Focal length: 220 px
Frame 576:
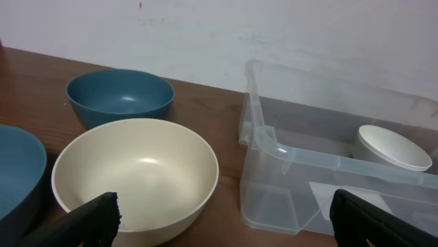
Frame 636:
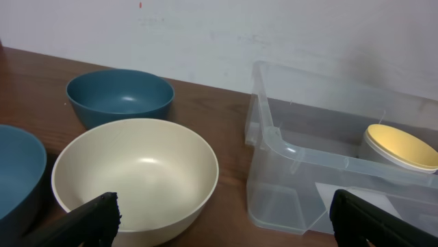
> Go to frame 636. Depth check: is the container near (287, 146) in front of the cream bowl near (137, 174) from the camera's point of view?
yes
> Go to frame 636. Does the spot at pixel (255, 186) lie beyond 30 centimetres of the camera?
no
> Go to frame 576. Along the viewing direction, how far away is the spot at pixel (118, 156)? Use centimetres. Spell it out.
thirty centimetres
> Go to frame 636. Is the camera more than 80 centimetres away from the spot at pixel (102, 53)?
no
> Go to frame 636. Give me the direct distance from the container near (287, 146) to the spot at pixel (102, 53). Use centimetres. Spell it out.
sixty centimetres
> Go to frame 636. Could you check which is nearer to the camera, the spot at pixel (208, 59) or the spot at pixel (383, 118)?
the spot at pixel (383, 118)
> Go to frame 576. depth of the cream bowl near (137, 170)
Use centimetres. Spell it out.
thirty-one centimetres
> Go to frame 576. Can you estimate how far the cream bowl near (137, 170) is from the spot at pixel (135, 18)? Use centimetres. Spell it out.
forty-three centimetres
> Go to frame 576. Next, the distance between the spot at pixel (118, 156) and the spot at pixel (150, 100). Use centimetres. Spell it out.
sixteen centimetres
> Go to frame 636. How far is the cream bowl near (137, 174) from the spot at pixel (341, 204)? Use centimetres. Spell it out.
twenty-seven centimetres
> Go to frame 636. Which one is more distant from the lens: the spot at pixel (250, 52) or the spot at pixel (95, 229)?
the spot at pixel (250, 52)
